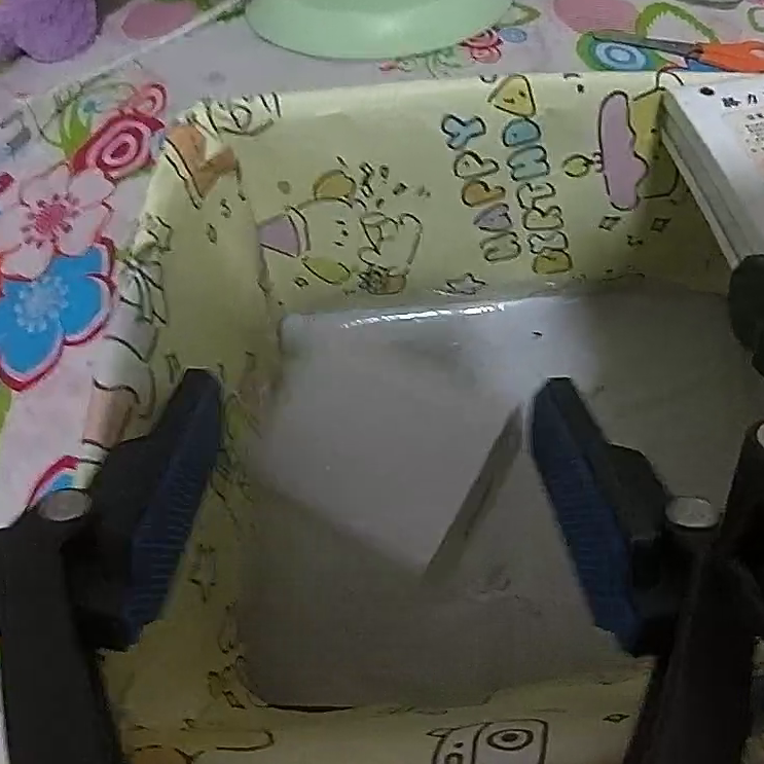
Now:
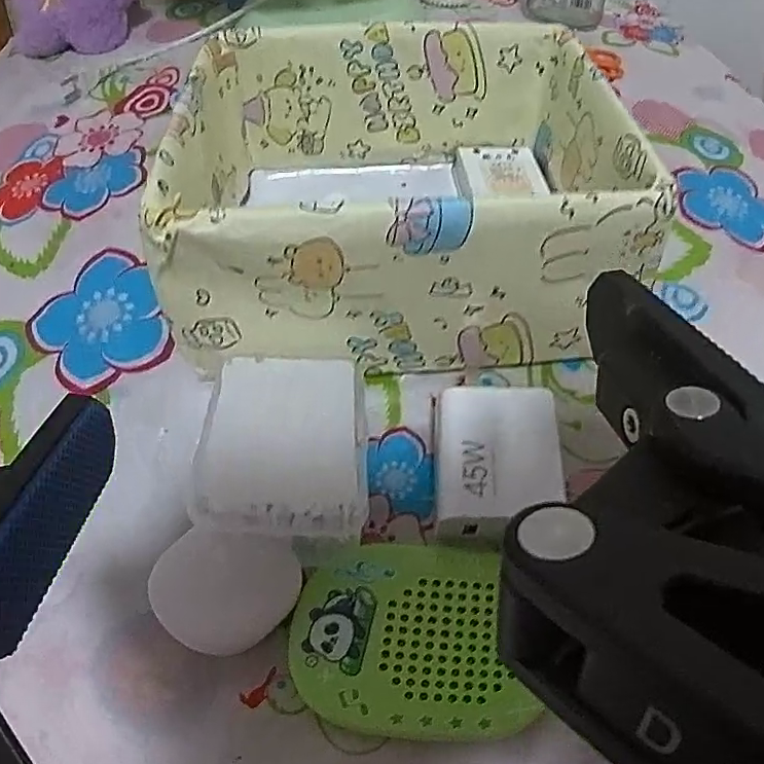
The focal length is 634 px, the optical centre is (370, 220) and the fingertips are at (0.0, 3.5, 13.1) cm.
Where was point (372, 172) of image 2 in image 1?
[484, 313]
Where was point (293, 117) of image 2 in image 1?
[351, 246]
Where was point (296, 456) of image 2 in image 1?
out of view
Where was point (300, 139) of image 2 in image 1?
[365, 277]
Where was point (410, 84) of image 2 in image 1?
[567, 186]
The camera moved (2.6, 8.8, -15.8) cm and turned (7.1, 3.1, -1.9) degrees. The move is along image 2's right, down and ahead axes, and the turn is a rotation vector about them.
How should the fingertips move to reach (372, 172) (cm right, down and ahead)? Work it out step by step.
In image 1: (484, 313)
Lens distortion: small
With the camera's turn undone = (484, 313) rotated by (-7.1, -3.1, 1.9) degrees = (447, 397)
Disparity in y = 397 - 172 = 225 px
Pixels from centre = 397 - 220 = 177 px
Depth = (focal length * move down - pixels from centre * move ahead) / disparity = (634 * 8.8 - 177 * (-15.8)) / 225 = (5579.2 - (-2796.6)) / 225 = 8375.8 / 225 = 37.2 cm
Right of the camera = (x - centre x) * depth / focal length = (372 - 370) * 37.2 / 634 = 0.1 cm
Down from the camera = (y - centre y) * depth / focal length = (172 - 220) * 37.2 / 634 = -2.8 cm
Offset = (right, down, depth) - fingertips = (0.1, -2.8, 37.2) - (0.0, 3.5, 13.1) = (0.1, -6.3, 24.1) cm
Between the fingers? no
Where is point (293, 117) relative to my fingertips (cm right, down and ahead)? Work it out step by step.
In image 1: (351, 246)
Lens distortion: small
With the camera's turn undone = (351, 246) rotated by (-7.1, -3.1, 1.9) degrees = (314, 324)
Disparity in y = 324 - 117 = 207 px
Pixels from centre = 324 - 220 = 104 px
Depth = (focal length * move down - pixels from centre * move ahead) / disparity = (634 * 8.8 - 104 * (-15.8)) / 207 = (5579.2 - (-1643.2)) / 207 = 7222.4 / 207 = 34.9 cm
Right of the camera = (x - centre x) * depth / focal length = (293 - 370) * 34.9 / 634 = -4.2 cm
Down from the camera = (y - centre y) * depth / focal length = (117 - 220) * 34.9 / 634 = -5.7 cm
Offset = (right, down, depth) - fingertips = (-4.2, -5.7, 34.9) - (0.0, 3.5, 13.1) = (-4.2, -9.2, 21.8) cm
Between the fingers? no
